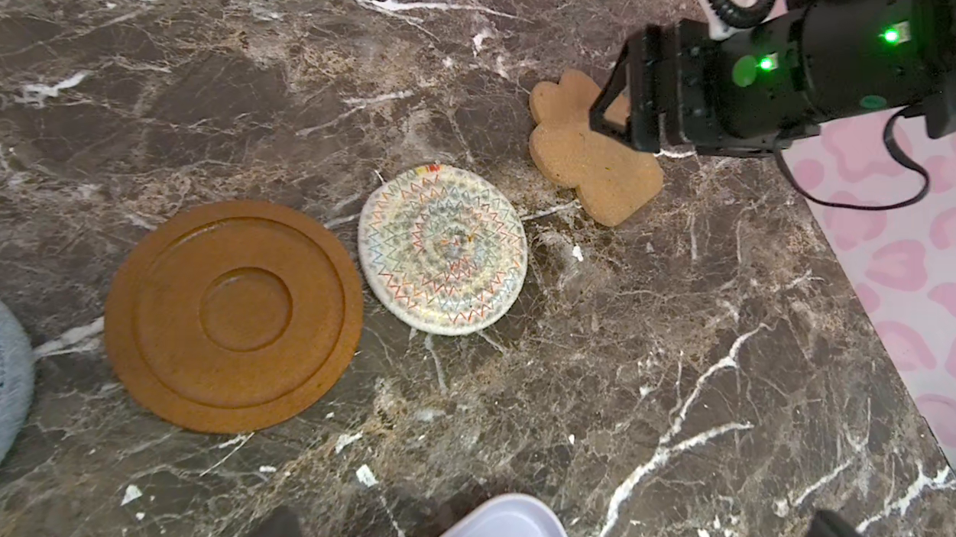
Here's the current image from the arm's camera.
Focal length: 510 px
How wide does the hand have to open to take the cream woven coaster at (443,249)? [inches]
I'd estimate 4.1 inches.
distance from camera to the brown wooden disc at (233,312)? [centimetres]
I'd estimate 25.3 centimetres.
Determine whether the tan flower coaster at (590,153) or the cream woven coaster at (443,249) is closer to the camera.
The closer one is the cream woven coaster.
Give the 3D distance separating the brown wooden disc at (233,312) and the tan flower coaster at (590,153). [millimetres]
Roughly 256 millimetres in a straight line.
